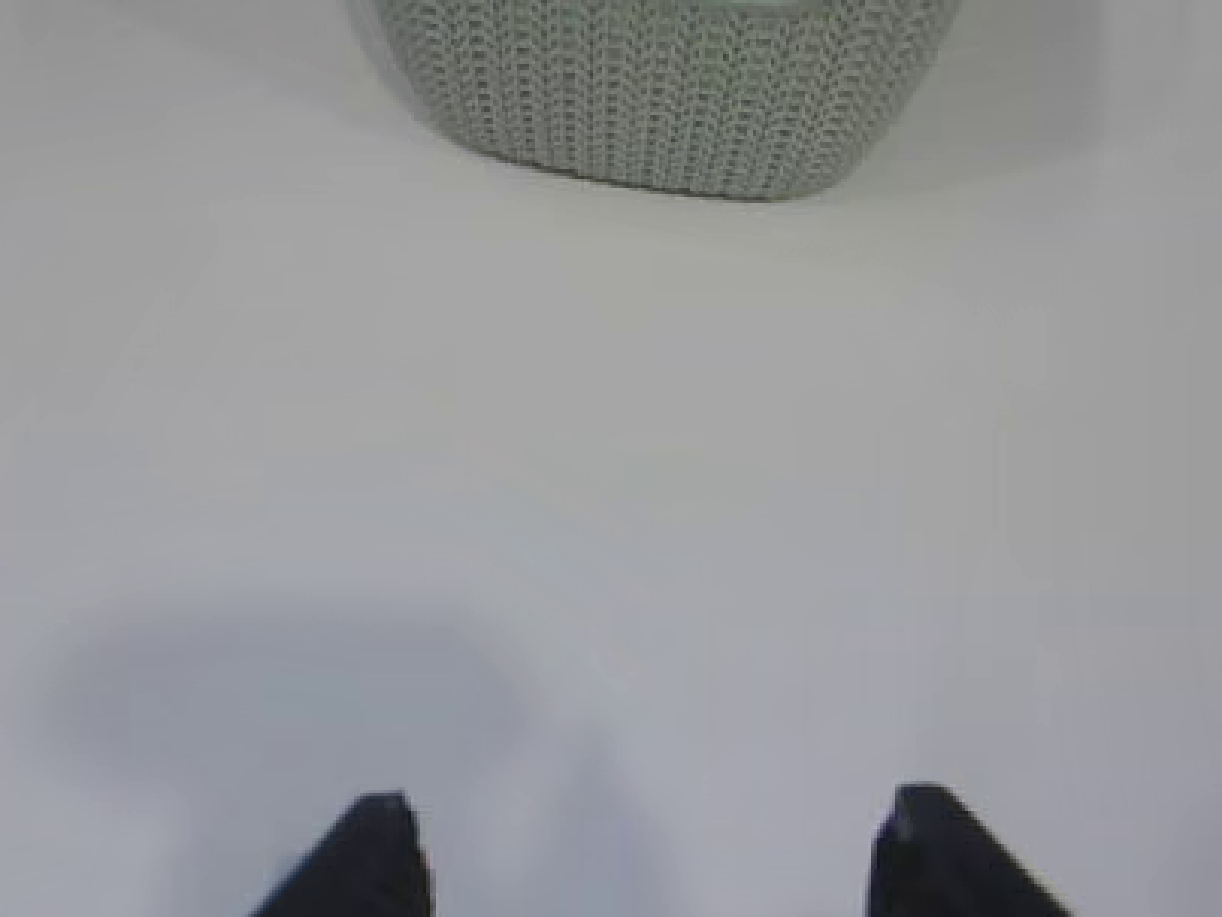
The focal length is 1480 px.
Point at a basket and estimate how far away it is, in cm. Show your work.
Pixel: (552, 65)
Edges: (385, 25), (948, 25)
Size in pixels = 948 - 385 = 563 px
Actual size: about 13.2 cm
Depth = focal length * actual size / size in pixels = 1480 * 13.2 / 563 = 34.7 cm
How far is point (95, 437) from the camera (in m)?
0.34
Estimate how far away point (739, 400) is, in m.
0.36
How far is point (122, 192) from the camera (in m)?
0.37
